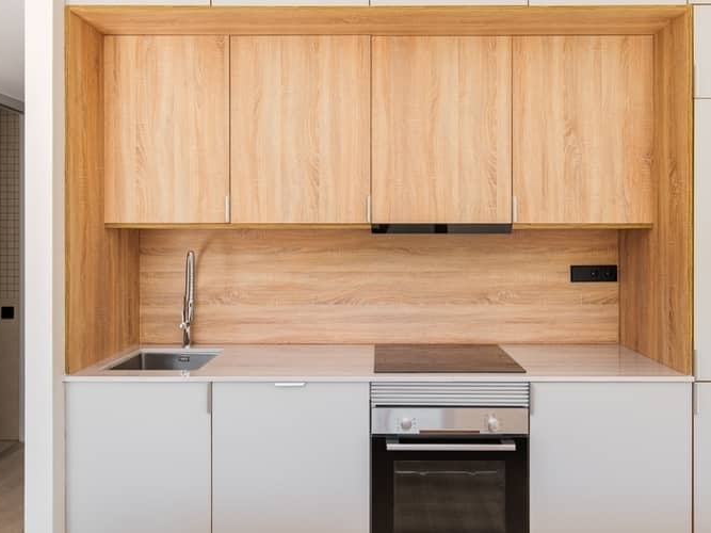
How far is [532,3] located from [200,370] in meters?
1.85

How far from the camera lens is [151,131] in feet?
7.80

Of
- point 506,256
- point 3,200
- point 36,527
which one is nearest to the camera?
point 36,527

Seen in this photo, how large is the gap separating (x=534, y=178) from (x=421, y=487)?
1.27m

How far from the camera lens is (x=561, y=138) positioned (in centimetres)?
231

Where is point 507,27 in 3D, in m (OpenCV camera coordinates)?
(0.60, -0.95, 2.27)

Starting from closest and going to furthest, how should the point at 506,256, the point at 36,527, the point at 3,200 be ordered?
the point at 36,527 < the point at 506,256 < the point at 3,200

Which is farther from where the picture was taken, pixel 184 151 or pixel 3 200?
pixel 3 200

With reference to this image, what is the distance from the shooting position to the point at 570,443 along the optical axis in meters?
2.06

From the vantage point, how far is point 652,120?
2292 mm

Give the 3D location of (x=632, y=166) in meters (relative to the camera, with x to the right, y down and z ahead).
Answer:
(1.12, -0.40, 2.29)

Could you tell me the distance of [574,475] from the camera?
206 cm

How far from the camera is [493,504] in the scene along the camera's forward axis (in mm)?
2055

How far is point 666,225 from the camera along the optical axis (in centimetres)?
221

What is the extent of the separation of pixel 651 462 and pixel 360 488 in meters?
1.05

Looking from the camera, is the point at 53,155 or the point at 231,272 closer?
the point at 53,155

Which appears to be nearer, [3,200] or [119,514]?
[119,514]

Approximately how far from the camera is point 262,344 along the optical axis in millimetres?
2743

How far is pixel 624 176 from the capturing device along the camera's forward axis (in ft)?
7.53

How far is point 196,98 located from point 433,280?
1.31 metres

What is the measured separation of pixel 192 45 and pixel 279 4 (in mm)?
435

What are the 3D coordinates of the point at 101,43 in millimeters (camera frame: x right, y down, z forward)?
(-1033, -910, 2397)

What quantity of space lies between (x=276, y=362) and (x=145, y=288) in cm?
87
